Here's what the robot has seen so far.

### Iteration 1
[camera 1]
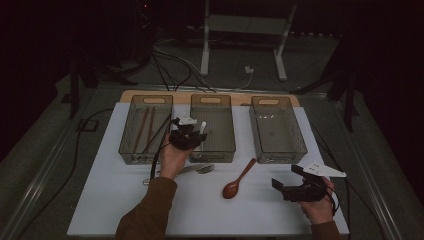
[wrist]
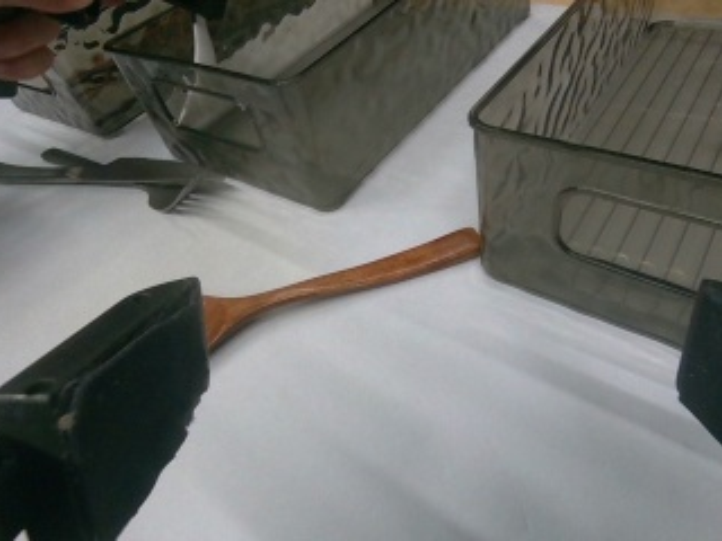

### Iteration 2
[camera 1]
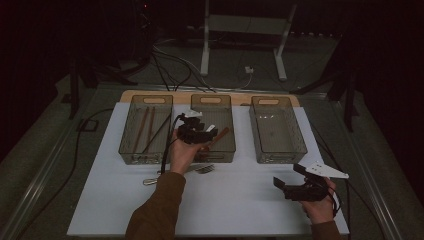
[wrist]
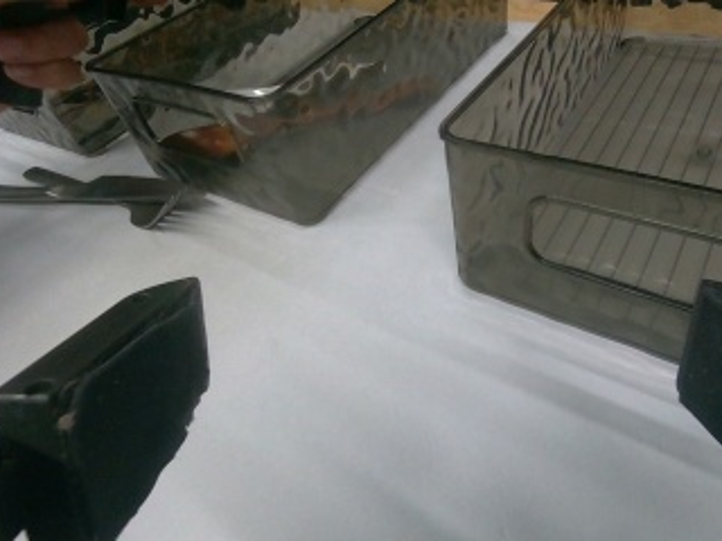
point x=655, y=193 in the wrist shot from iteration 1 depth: 13.3 centimeters
